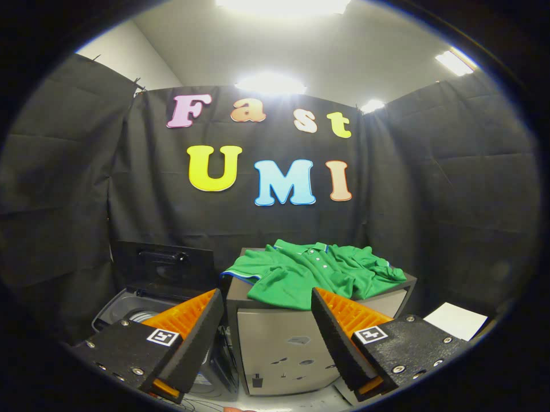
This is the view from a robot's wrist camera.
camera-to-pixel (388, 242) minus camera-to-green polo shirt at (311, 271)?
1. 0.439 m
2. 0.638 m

2

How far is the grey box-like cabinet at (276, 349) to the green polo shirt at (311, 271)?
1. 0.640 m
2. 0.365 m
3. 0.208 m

3

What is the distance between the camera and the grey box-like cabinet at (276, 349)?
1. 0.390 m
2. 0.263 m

2

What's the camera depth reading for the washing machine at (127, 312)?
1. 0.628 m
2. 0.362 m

2

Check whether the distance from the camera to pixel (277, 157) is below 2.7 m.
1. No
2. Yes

2

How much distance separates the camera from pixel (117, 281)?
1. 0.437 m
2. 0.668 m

2

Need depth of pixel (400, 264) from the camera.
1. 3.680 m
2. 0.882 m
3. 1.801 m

2

